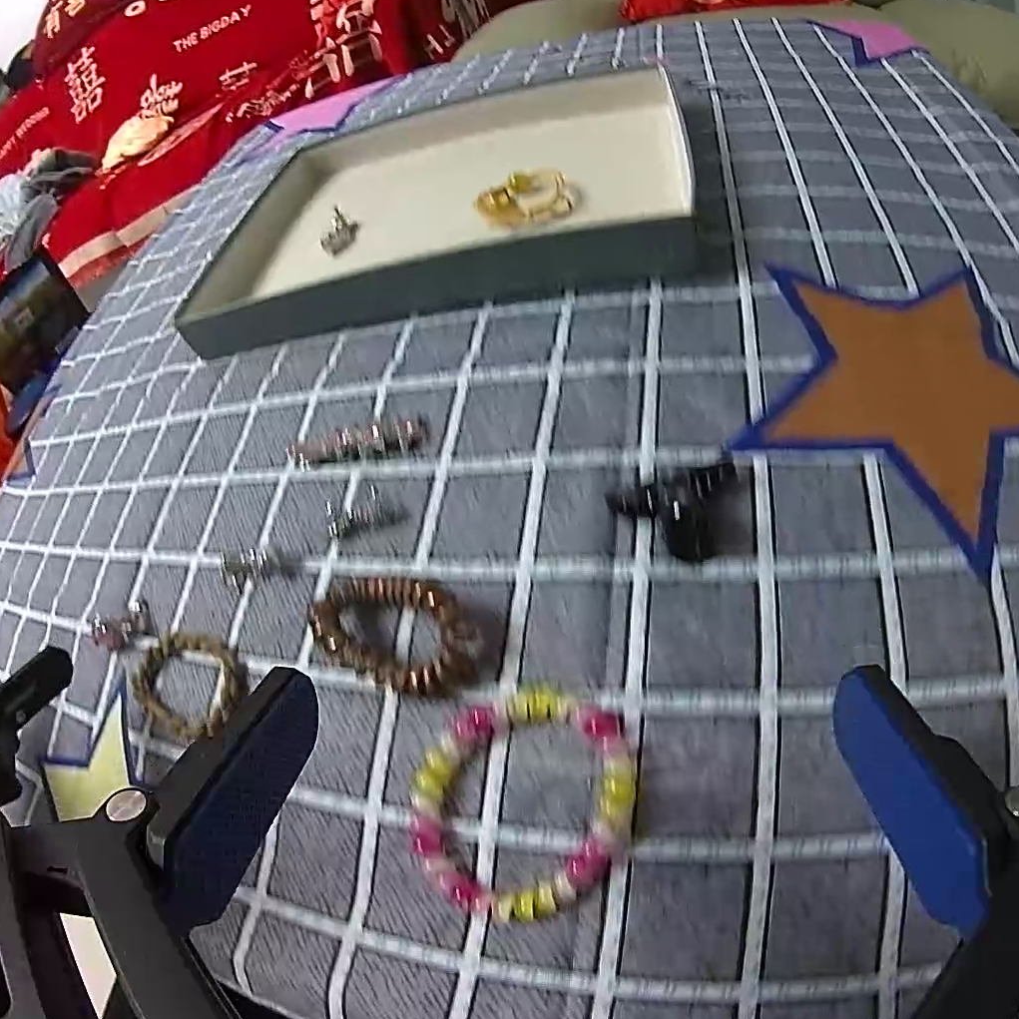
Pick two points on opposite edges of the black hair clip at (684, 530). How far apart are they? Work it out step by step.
Actual size ~ 2.9 cm
Opposite edges: (668, 473), (693, 563)
Size in the image = sqrt((693 - 668)**2 + (563 - 473)**2) = 93 px
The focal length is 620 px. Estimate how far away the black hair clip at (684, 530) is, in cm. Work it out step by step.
Distance = focal length * actual size / size in the image = 620 * 2.9 / 93 = 19.3 cm
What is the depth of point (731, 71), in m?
0.391
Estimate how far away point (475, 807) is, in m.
0.165
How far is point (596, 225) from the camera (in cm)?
23.8
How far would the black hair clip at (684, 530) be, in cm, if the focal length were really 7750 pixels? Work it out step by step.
Distance = focal length * actual size / size in the image = 7750 * 2.9 / 93 = 241.7 cm
